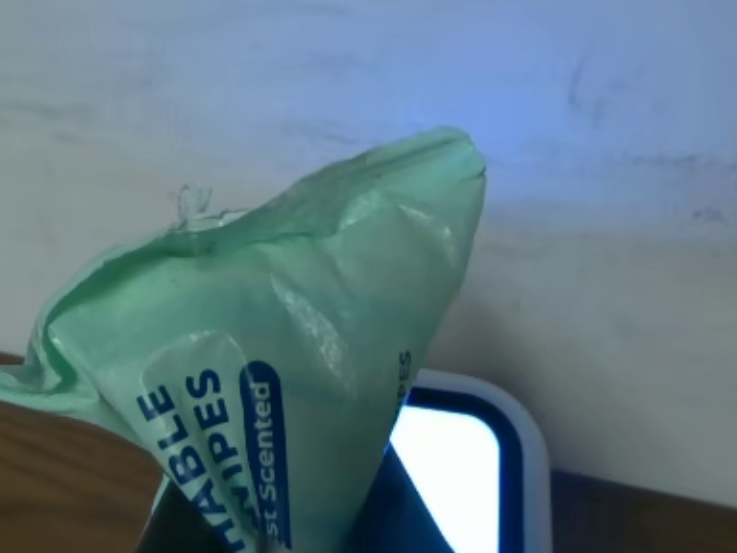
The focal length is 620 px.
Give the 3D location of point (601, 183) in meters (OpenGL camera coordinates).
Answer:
(0.067, 0.027, -0.194)

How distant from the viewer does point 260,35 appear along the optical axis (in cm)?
18.4

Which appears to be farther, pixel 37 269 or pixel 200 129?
pixel 37 269

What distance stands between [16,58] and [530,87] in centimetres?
16.6

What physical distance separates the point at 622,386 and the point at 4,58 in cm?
24.7

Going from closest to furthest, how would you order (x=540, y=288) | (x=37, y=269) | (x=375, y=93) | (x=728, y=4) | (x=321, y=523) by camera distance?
(x=321, y=523)
(x=728, y=4)
(x=375, y=93)
(x=540, y=288)
(x=37, y=269)

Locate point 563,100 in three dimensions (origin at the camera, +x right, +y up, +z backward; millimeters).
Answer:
(53, 49, -182)

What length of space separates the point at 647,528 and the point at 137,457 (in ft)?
0.682

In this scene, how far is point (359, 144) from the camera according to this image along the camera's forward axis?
20.0 centimetres

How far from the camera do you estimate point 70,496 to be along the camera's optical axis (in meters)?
0.247

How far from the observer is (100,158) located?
218 millimetres

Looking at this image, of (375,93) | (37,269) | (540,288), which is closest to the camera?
(375,93)

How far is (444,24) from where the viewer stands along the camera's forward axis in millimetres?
174

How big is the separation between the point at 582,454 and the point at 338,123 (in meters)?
0.167

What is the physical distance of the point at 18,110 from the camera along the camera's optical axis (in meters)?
0.208

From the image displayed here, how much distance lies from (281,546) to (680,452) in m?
0.228

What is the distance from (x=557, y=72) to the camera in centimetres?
17.8

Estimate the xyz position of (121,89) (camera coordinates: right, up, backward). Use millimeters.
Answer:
(-83, 63, -198)

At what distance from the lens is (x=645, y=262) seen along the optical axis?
0.678 feet

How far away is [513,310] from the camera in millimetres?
227

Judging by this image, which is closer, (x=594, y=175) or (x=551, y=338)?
(x=594, y=175)

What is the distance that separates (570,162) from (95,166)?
0.163 meters

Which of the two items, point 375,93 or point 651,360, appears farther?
point 651,360
